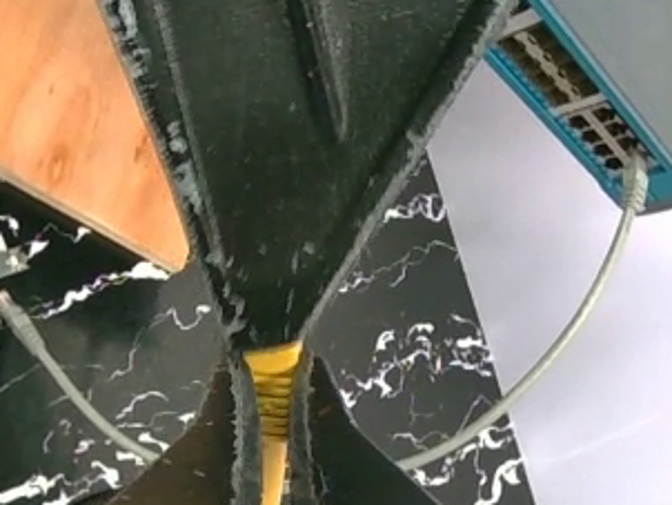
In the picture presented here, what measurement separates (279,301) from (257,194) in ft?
0.05

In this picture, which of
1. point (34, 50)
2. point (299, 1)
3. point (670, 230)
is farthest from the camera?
point (670, 230)

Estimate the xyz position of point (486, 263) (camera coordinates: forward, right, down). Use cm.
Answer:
(82.3, 13.9, 1.1)

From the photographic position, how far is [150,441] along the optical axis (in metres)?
0.56

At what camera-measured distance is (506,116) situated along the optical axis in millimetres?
780

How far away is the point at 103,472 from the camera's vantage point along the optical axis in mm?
527

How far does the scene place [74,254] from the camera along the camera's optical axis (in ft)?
1.79

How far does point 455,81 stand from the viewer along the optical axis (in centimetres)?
11.0

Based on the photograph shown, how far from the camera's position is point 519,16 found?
397 millimetres

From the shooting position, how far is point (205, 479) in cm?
9.0

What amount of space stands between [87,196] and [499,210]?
0.40 metres

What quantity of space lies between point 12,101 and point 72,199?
0.07m

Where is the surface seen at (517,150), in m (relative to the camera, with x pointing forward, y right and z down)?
(0.779, 0.159, -0.090)

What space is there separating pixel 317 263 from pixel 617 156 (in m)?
0.39

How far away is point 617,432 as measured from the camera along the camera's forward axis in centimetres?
76.2

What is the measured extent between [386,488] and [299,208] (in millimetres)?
42

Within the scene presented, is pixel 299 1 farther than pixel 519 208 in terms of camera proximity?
No

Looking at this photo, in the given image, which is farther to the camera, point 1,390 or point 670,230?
point 670,230

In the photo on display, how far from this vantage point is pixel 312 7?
108mm

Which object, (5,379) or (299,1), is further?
(5,379)

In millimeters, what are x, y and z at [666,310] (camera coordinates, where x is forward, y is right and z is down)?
(713, 264, 47)

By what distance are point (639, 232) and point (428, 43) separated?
2.138ft

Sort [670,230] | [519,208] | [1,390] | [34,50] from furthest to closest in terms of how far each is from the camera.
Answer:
1. [519,208]
2. [670,230]
3. [34,50]
4. [1,390]
